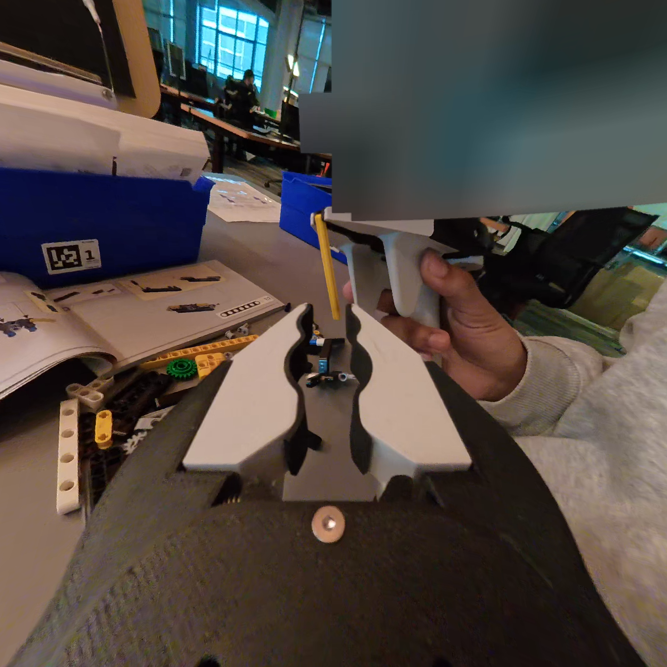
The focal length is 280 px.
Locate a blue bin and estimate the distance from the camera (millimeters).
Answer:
(108,216), 255 millimeters

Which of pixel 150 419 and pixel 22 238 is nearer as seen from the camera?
pixel 150 419

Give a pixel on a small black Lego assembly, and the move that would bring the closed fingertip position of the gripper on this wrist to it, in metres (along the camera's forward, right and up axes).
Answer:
(326,364), offset (0.105, -0.006, -0.043)

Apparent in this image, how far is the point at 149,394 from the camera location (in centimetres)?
19.6

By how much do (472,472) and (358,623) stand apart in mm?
37

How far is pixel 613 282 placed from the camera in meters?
3.537

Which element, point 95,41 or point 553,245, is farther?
point 553,245

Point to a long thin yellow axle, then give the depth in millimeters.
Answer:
(327,267), 145 millimeters

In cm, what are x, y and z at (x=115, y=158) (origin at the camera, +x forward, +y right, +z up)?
(23.4, -18.2, 14.6)

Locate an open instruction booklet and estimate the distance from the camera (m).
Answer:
(162, 299), 0.283 m

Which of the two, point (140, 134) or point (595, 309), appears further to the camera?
point (595, 309)

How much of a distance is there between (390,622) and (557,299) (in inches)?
94.28

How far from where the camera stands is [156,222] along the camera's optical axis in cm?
29.5

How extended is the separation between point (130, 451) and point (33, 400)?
0.076 m

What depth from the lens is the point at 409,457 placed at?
6.5 cm

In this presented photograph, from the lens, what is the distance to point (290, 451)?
72 millimetres

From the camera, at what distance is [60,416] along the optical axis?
0.167 metres

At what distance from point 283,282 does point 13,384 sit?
29.0 centimetres

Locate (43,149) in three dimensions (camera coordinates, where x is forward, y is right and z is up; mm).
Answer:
(199, -206, 130)

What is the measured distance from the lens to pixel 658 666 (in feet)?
0.349

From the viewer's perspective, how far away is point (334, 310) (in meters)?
0.160

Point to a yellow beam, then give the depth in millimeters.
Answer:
(202, 352), 241 millimeters
